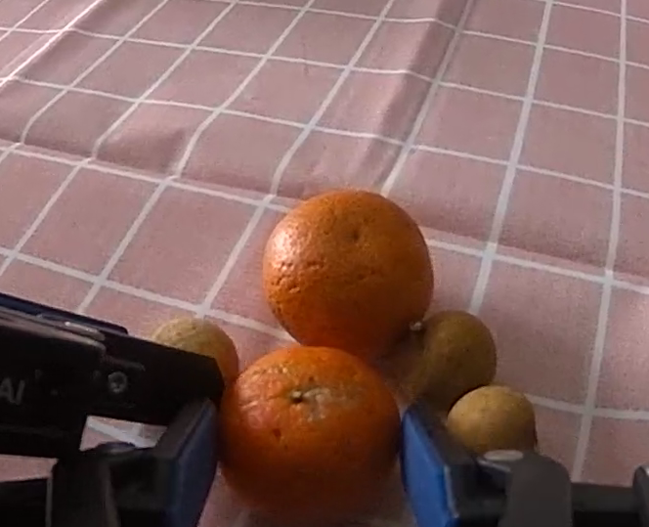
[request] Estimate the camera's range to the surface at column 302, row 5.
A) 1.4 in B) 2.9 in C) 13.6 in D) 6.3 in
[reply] C) 13.6 in
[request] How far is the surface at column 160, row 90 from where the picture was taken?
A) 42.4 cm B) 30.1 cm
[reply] B) 30.1 cm
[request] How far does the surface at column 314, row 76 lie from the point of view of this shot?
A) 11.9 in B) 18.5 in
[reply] A) 11.9 in
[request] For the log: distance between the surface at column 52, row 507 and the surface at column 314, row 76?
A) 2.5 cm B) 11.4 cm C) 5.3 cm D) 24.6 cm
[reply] D) 24.6 cm
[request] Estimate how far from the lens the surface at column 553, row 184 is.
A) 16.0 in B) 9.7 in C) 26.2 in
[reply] B) 9.7 in
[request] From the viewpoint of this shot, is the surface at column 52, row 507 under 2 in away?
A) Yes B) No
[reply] B) No
